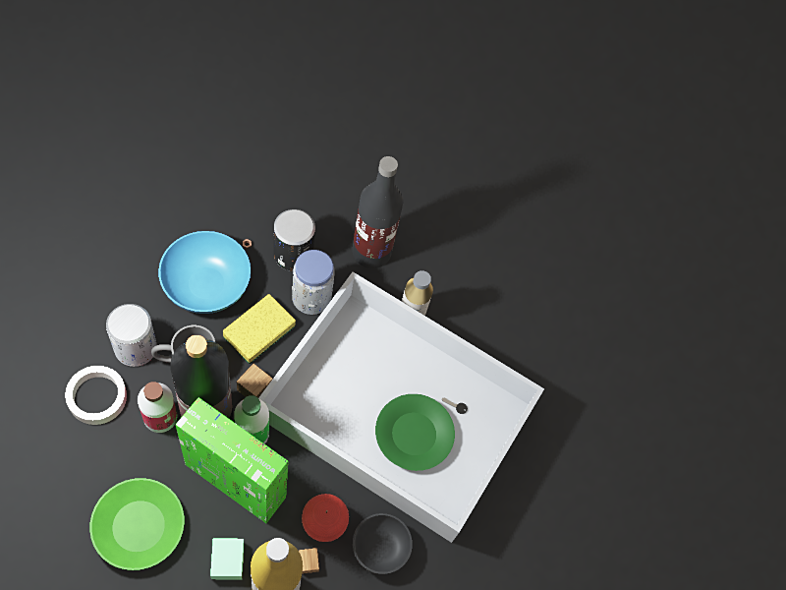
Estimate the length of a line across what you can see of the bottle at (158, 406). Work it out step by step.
True size ≈ 5.5 cm
Endpoints: (141, 411), (174, 402)
Size in the image = √((174 - 141)² + (411 - 402)²) = 34 px
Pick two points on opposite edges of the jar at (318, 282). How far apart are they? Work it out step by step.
True size ≈ 7.0 cm
Endpoints: (292, 281), (333, 283)
Size in the image = √((333 - 292)² + (283 - 281)²) = 41 px
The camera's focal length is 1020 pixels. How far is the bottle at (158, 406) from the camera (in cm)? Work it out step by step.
Distance from the camera = focal length · true size / size in the image = 1020 · 5.5 / 34 = 165.0 cm
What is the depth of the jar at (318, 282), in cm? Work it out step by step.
Distance from the camera = focal length · true size / size in the image = 1020 · 7.0 / 41 = 174.1 cm
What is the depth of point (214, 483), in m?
1.708
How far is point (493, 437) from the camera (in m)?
1.817
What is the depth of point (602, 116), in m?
2.160
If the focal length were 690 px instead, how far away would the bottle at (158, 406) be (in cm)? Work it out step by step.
Distance from the camera = focal length · true size / size in the image = 690 · 5.5 / 34 = 111.6 cm
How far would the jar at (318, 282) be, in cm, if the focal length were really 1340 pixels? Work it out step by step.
Distance from the camera = focal length · true size / size in the image = 1340 · 7.0 / 41 = 228.8 cm
